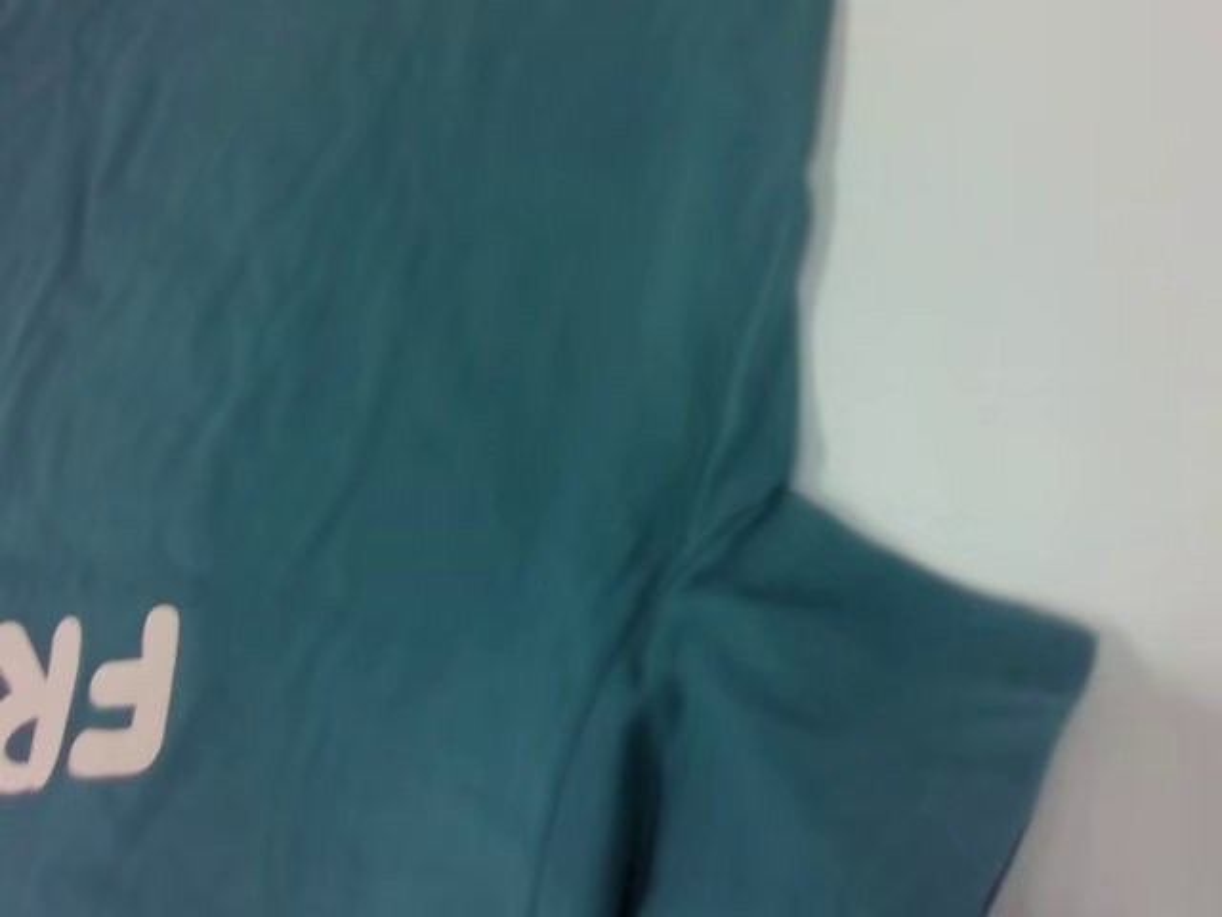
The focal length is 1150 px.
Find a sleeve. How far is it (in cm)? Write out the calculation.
Location: (860, 715)
Opposite edges: (644, 675), (1022, 830)
Size in pixels = √((1022 − 644)² + (830 − 675)²) = 409 px
Physical size ≈ 9.1 cm
Depth = focal length × physical size / size in pixels = 1150 × 9.1 / 409 = 25.6 cm
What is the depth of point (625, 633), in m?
0.289
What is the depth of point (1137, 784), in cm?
24.0
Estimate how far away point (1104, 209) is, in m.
0.285
